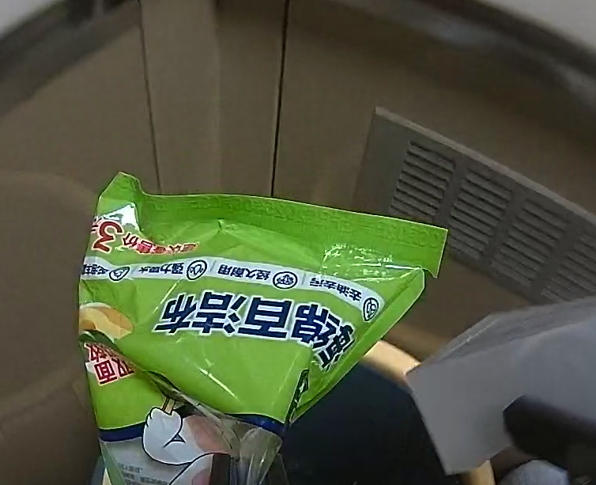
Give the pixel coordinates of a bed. not visible
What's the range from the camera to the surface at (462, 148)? 336 mm
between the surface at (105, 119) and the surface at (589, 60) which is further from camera the surface at (105, 119)
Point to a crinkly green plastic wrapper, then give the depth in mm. (239, 336), 146 mm
